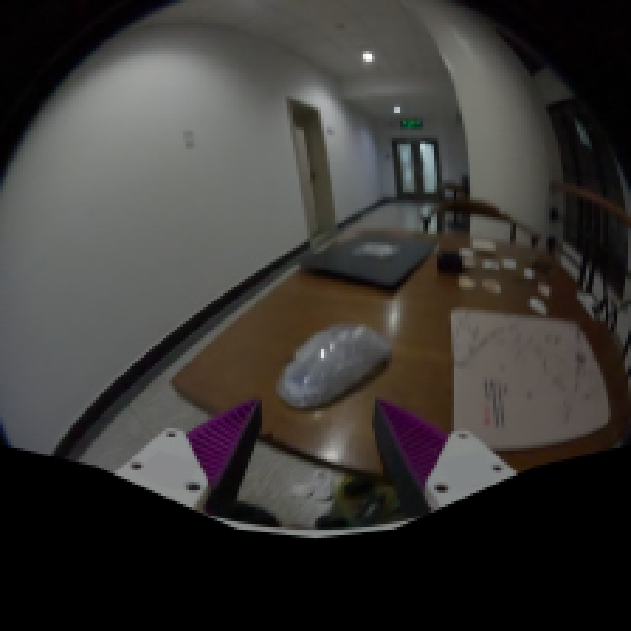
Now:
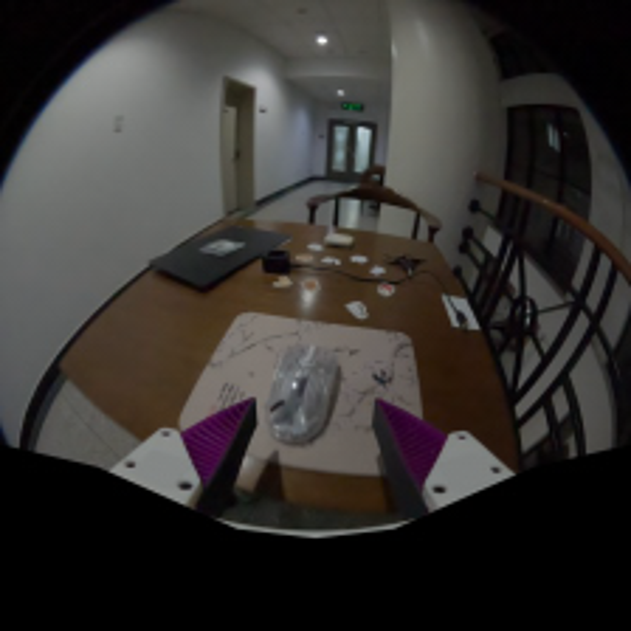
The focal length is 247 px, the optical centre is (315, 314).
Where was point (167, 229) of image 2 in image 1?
[254, 250]
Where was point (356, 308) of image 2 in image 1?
[536, 303]
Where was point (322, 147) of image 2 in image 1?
[390, 168]
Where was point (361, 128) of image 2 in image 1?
[423, 145]
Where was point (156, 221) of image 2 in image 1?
[242, 241]
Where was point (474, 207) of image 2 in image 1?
[554, 215]
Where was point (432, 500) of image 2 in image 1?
on the gripper
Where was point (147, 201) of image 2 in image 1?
[232, 220]
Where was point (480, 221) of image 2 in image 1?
[559, 229]
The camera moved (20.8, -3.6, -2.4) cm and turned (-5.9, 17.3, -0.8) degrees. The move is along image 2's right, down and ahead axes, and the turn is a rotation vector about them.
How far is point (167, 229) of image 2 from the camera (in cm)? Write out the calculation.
In image 1: (254, 250)
Lens distortion: too large to triangulate
Estimated depth ≈ 200.2 cm
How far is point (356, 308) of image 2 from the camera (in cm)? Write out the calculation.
In image 1: (536, 303)
Lens distortion: too large to triangulate
Estimated depth ≈ 40.2 cm
